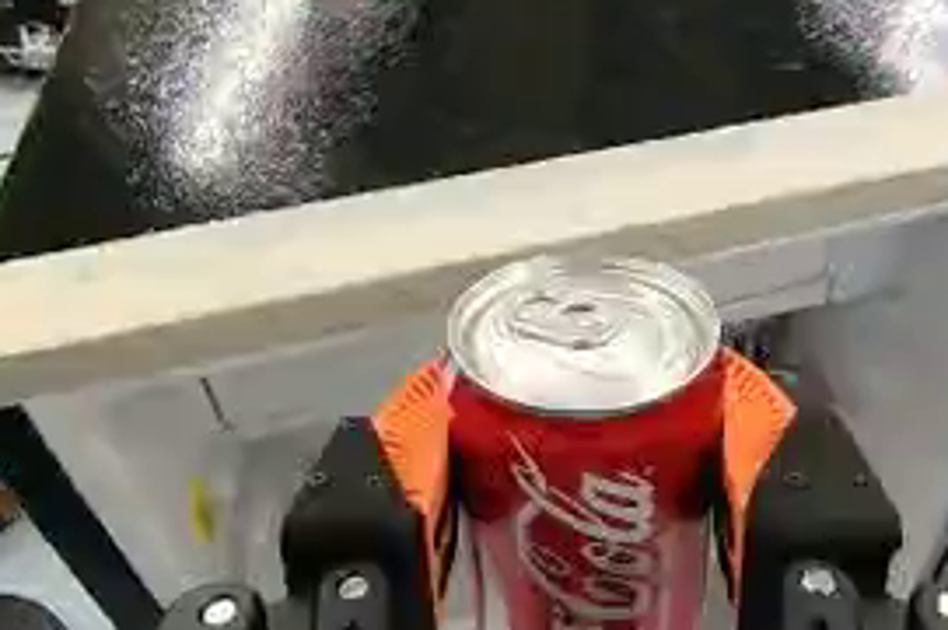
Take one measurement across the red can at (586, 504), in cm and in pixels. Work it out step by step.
True size ≈ 4.4 cm
Endpoints: (463, 504), (704, 504)
Size in the image = 704 − 463 = 241 px
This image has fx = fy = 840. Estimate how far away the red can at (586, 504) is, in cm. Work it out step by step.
Depth = focal length × true size / size in the image = 840 × 4.4 / 241 = 15.3 cm
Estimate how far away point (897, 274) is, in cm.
49.6
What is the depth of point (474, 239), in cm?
28.7
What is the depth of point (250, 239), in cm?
28.9
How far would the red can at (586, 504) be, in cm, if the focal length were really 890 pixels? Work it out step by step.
Depth = focal length × true size / size in the image = 890 × 4.4 / 241 = 16.2 cm
